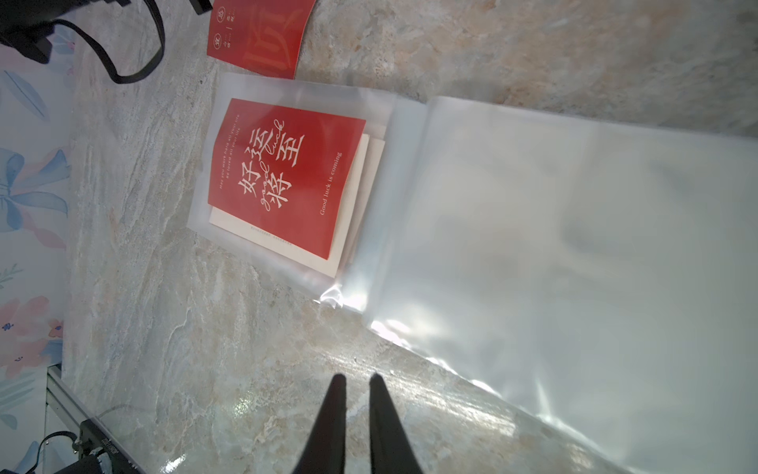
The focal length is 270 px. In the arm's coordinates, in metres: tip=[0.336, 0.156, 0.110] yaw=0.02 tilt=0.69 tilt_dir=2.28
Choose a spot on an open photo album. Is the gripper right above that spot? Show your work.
Open photo album: pixel (574, 230)
Spot straight below the gripper: (423, 329)
Offset right in the picture ~ 0.078 m
Offset up in the picture ~ 0.056 m
Picture right, in the arm's axes = (cos(yaw), sin(yaw)) = (cos(0.02), sin(0.02)) = (1.000, 0.020)
Picture up, in the arm's axes = (-sin(yaw), cos(yaw)) = (-0.020, 1.000)
Move = offset right * picture right + offset up * picture up = 0.078 * (1.000, 0.020) + 0.056 * (-0.020, 1.000) = (0.077, 0.058) m
New position = tip + move = (0.336, 0.156) + (0.077, 0.058) = (0.413, 0.214) m
Length of the move = sqrt(0.077**2 + 0.058**2) = 0.096 m
Lined up (within 0.02 m)? 0.096 >= 0.02, so no
